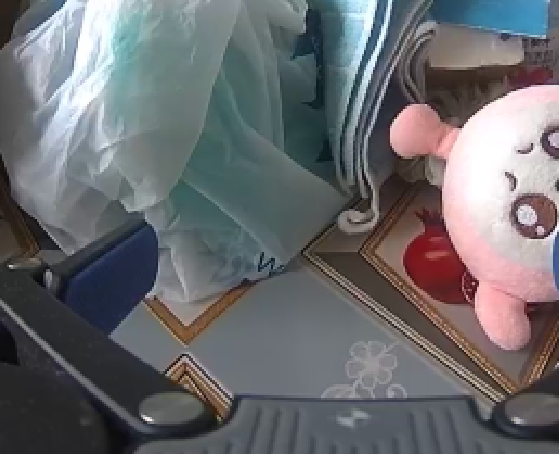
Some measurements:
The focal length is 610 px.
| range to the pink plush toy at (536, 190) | 231 mm |
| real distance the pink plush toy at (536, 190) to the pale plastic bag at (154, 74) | 161 mm |
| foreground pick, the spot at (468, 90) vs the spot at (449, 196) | the spot at (449, 196) |
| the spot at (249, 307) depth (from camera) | 283 mm |
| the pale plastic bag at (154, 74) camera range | 245 mm |
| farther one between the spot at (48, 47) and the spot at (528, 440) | the spot at (48, 47) |
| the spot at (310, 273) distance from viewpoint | 293 mm |
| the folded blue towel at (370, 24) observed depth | 275 mm |
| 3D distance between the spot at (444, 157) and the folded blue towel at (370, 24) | 72 mm |
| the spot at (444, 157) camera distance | 281 mm |
